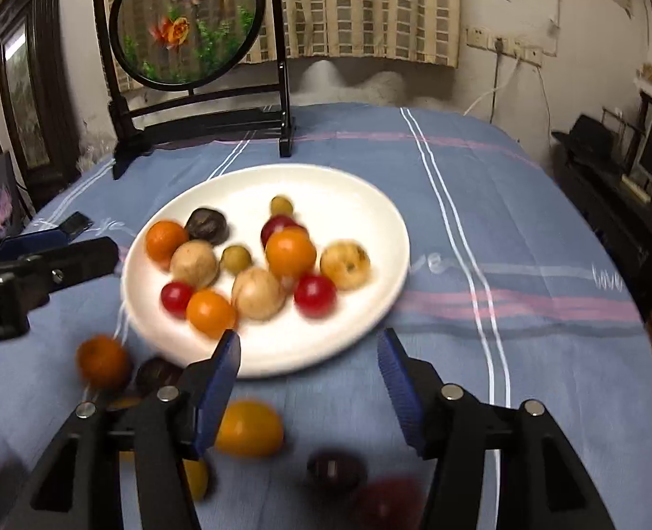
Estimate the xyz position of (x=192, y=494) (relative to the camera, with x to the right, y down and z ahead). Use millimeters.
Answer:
(-69, 125, 112)

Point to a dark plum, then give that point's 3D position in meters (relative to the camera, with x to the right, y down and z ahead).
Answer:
(336, 471), at (0.007, 0.107, 0.127)

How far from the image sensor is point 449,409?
6.4 cm

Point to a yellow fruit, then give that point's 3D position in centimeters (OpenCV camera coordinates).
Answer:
(250, 429), at (-3.9, 8.6, 13.5)

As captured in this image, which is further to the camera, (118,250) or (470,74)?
(470,74)

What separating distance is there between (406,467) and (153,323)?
8.00 inches

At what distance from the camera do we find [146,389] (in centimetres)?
15.9

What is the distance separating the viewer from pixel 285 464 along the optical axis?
0.146 meters

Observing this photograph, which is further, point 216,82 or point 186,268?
point 216,82

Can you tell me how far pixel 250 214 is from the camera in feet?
1.023

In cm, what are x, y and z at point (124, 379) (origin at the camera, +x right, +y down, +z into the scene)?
(-15.0, 8.7, 17.3)

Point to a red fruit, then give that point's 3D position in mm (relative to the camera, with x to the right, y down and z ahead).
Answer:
(387, 505), at (31, 115, 105)

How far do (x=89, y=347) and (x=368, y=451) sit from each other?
20.6cm

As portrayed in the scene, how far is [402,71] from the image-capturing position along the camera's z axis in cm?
88.4

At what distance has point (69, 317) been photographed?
0.217 meters

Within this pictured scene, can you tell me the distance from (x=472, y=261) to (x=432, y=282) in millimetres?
50

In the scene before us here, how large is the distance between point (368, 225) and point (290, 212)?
7.8cm

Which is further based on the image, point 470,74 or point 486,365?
point 470,74

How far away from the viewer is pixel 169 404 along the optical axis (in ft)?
0.211

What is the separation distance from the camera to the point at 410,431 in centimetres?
6.7
